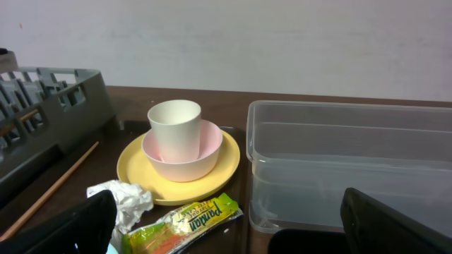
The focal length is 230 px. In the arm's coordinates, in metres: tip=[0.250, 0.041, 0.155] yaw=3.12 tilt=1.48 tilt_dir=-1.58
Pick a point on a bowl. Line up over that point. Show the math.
Bowl: at (187, 171)
Going straight down, the gripper lands: below the image
Error right in the image ≈ -0.057 m
Error up in the image ≈ 0.173 m
Image right, in the arm's axes = (cos(yaw), sin(yaw)) = (cos(3.12), sin(3.12)) = (-1.000, 0.022)
Image up, in the arm's axes = (-sin(yaw), cos(yaw)) = (-0.022, -1.000)
Move = error right · image right + error up · image up = -0.057 · (-1.000, 0.022) + 0.173 · (-0.022, -1.000) = (0.053, -0.174) m
Goal = tip + move = (0.250, 0.041) + (0.053, -0.174) = (0.303, -0.133) m
Length of the move = √(0.053² + (-0.174)²) = 0.182 m
Lined up before the move (within 0.02 m)? 0.182 ≥ 0.02, so no
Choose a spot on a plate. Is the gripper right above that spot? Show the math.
Plate: at (173, 193)
Going straight down, the gripper lands: below the image
Error right in the image ≈ -0.076 m
Error up in the image ≈ 0.157 m
Image right, in the arm's axes = (cos(yaw), sin(yaw)) = (cos(3.12), sin(3.12)) = (-1.000, 0.022)
Image up, in the arm's axes = (-sin(yaw), cos(yaw)) = (-0.022, -1.000)
Move = error right · image right + error up · image up = -0.076 · (-1.000, 0.022) + 0.157 · (-0.022, -1.000) = (0.073, -0.159) m
Goal = tip + move = (0.250, 0.041) + (0.073, -0.159) = (0.323, -0.118) m
Length of the move = √(0.073² + (-0.159)²) = 0.175 m
Lined up (within 0.02 m)? 0.175 ≥ 0.02, so no
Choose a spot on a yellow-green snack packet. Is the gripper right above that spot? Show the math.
Yellow-green snack packet: at (164, 237)
Going straight down, the gripper lands: below the image
Error right in the image ≈ -0.073 m
Error up in the image ≈ 0.091 m
Image right, in the arm's axes = (cos(yaw), sin(yaw)) = (cos(3.12), sin(3.12)) = (-1.000, 0.022)
Image up, in the arm's axes = (-sin(yaw), cos(yaw)) = (-0.022, -1.000)
Move = error right · image right + error up · image up = -0.073 · (-1.000, 0.022) + 0.091 · (-0.022, -1.000) = (0.071, -0.093) m
Goal = tip + move = (0.250, 0.041) + (0.071, -0.093) = (0.321, -0.052) m
Length of the move = √(0.071² + (-0.093)²) = 0.117 m
Lined up (within 0.02 m)? 0.117 ≥ 0.02, so no
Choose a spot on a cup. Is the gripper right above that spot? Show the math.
Cup: at (174, 115)
Going straight down, the gripper lands: below the image
Error right in the image ≈ -0.080 m
Error up in the image ≈ 0.245 m
Image right, in the arm's axes = (cos(yaw), sin(yaw)) = (cos(3.12), sin(3.12)) = (-1.000, 0.022)
Image up, in the arm's axes = (-sin(yaw), cos(yaw)) = (-0.022, -1.000)
Move = error right · image right + error up · image up = -0.080 · (-1.000, 0.022) + 0.245 · (-0.022, -1.000) = (0.075, -0.247) m
Goal = tip + move = (0.250, 0.041) + (0.075, -0.247) = (0.325, -0.206) m
Length of the move = √(0.075² + (-0.247)²) = 0.258 m
Lined up (within 0.02 m)? 0.258 ≥ 0.02, so no
